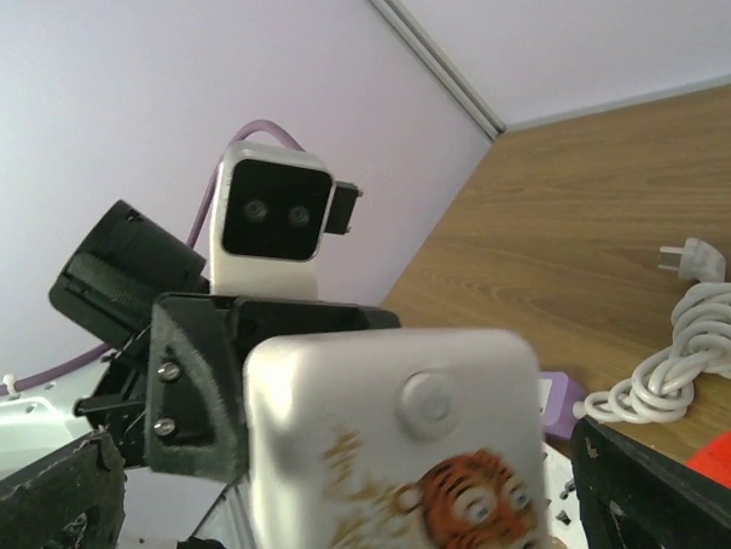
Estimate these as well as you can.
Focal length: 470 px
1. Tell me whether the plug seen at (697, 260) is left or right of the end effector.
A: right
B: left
A
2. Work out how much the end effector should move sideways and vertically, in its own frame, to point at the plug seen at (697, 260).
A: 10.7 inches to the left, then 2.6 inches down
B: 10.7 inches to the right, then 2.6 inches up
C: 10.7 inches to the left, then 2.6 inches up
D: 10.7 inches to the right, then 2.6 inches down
D
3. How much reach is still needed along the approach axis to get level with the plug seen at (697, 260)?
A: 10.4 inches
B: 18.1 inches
A
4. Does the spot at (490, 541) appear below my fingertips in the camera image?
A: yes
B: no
A
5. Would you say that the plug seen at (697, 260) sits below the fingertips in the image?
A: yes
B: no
B
